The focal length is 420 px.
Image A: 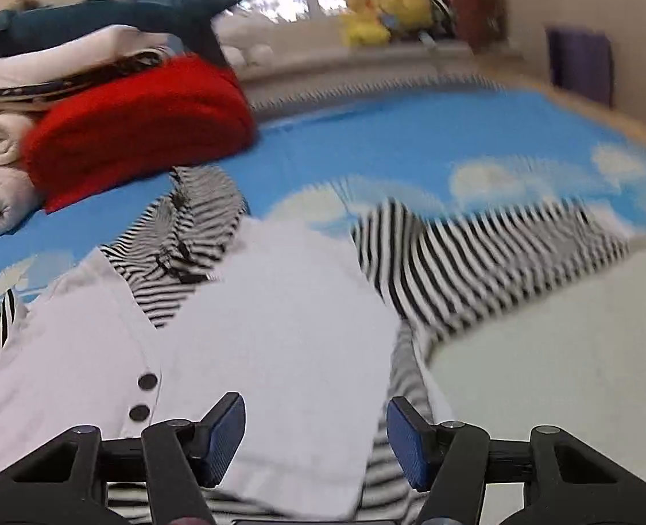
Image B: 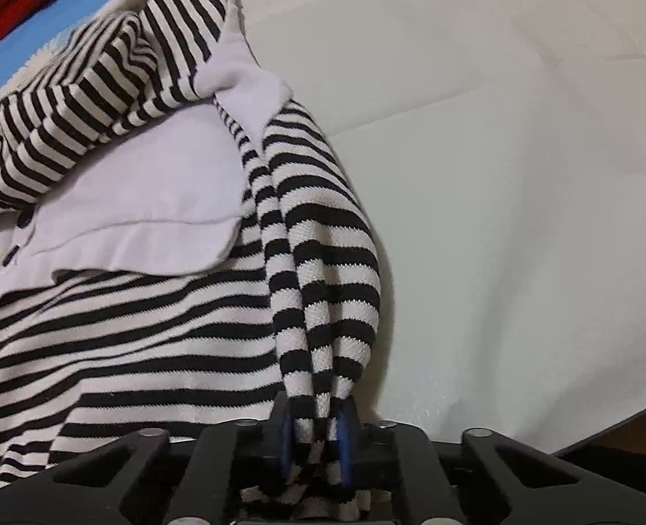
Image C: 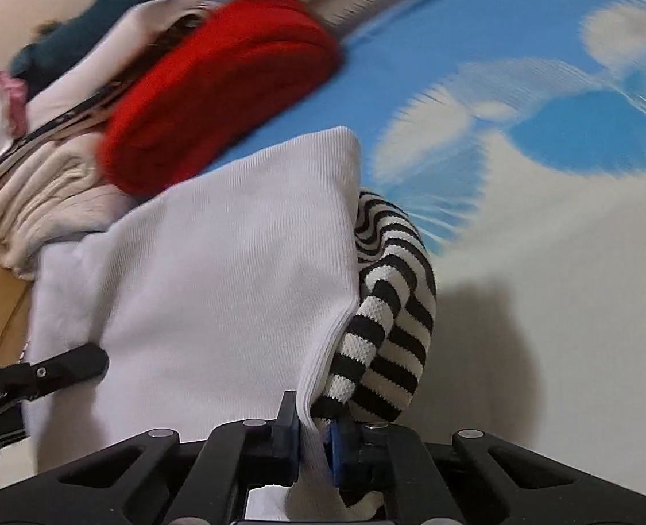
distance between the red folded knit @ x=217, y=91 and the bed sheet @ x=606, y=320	0.79 metres
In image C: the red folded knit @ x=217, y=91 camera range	0.79 metres
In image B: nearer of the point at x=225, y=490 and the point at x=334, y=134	the point at x=225, y=490
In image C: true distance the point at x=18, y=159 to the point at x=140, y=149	0.45 metres
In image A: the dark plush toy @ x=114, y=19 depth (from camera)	0.92 metres
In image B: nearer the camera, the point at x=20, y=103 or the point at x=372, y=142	the point at x=372, y=142
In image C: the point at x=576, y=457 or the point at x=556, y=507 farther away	the point at x=576, y=457
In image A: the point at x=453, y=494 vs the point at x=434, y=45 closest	the point at x=453, y=494
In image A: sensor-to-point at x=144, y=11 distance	0.93 metres
